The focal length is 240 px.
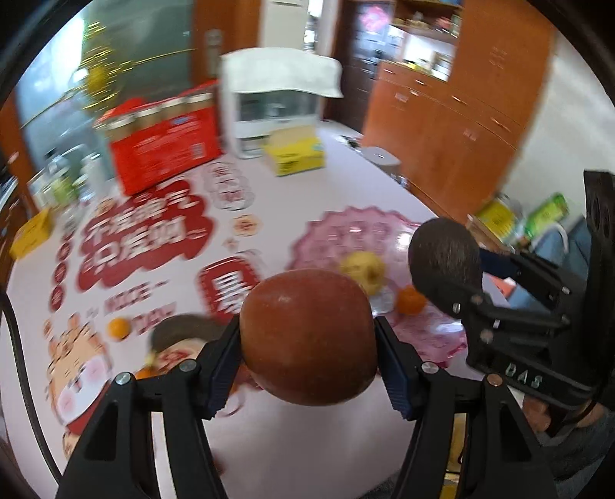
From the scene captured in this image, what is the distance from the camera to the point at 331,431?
229mm

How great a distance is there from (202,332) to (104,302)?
0.21 meters

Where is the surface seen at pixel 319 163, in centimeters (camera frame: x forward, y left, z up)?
(55.7, -3.3, 24.3)

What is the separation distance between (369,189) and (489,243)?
1.22m

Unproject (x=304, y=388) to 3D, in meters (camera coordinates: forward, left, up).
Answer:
(0.086, 0.001, -0.052)

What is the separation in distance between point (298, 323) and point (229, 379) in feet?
0.13

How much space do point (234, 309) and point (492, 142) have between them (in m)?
1.76

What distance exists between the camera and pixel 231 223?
42.2 centimetres

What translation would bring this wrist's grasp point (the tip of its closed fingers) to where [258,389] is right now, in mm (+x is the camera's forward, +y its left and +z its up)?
(123, 58, -123)

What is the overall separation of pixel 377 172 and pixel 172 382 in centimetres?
65.6

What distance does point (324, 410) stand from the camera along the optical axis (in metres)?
0.25

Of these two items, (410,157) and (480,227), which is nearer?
(480,227)

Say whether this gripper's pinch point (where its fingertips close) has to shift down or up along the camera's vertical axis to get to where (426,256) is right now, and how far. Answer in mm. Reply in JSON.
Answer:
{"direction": "up", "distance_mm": 37}

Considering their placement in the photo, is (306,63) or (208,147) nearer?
(306,63)

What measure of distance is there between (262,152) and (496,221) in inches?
61.48

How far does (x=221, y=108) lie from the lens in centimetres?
51.2

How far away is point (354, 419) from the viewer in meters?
0.24

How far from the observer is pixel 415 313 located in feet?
1.02

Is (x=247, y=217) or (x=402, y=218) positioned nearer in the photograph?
(x=402, y=218)

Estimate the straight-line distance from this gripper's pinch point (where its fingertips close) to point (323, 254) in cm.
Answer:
22.2

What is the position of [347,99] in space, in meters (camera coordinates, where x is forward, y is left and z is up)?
(2.555, -0.543, 2.125)

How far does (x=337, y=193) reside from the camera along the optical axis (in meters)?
0.51

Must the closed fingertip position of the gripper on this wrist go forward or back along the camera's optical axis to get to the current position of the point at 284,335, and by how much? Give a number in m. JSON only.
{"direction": "back", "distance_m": 0.045}

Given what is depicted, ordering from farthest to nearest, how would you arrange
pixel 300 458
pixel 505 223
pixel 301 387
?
pixel 505 223, pixel 300 458, pixel 301 387

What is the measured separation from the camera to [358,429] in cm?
23.2

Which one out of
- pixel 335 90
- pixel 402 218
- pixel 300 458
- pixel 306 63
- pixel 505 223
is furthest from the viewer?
pixel 505 223

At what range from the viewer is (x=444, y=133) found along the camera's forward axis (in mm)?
1352
